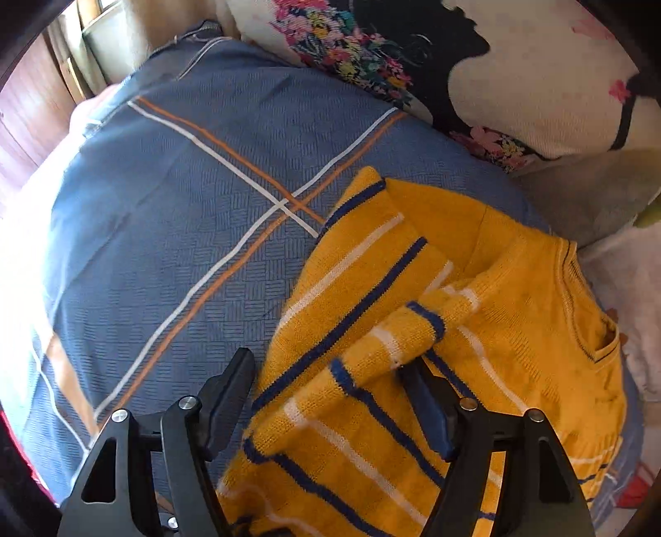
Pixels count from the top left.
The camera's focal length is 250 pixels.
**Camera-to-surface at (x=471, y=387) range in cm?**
10.9 cm

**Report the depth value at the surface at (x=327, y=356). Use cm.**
10.1 cm

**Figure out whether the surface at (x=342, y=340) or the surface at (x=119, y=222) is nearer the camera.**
The surface at (x=342, y=340)

